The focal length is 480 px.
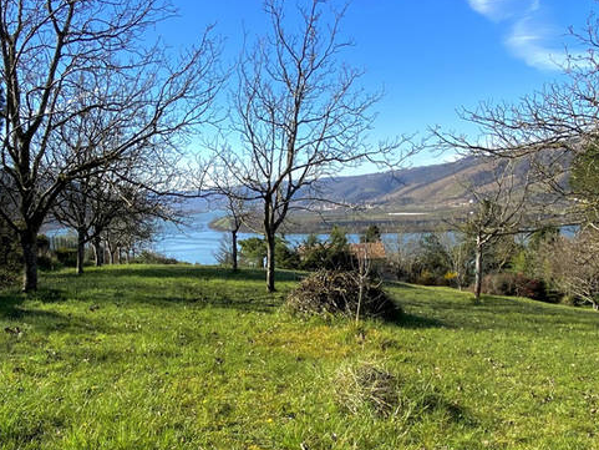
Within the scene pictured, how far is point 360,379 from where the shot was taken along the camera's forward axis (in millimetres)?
5194

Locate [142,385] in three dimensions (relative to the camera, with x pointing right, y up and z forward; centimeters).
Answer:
(-176, -180, 498)

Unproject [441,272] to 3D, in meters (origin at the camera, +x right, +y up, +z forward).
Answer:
(11.31, -4.29, 40.32)

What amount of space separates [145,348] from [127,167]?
7395 mm

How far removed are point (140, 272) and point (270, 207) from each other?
7766 millimetres

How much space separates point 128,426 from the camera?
374 centimetres

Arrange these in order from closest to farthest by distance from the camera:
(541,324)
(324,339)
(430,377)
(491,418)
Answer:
(491,418), (430,377), (324,339), (541,324)

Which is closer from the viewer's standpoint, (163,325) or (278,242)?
(163,325)

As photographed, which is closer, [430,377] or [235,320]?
[430,377]

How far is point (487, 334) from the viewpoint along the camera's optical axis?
10860 mm

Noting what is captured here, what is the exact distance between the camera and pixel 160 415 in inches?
163

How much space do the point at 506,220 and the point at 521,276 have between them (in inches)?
887

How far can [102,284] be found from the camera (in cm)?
1404

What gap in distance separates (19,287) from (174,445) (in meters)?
12.1

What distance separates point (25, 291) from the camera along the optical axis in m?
11.6

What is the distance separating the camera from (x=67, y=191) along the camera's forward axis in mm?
17915

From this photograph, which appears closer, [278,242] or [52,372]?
[52,372]

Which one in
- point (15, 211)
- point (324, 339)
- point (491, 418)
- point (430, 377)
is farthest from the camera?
point (15, 211)

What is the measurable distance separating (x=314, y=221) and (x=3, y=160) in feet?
45.7

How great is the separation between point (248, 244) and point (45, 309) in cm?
2919

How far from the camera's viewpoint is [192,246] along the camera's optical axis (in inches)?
2078

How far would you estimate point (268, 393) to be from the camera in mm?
5243

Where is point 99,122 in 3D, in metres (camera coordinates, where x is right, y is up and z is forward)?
(-5.79, 2.78, 13.49)
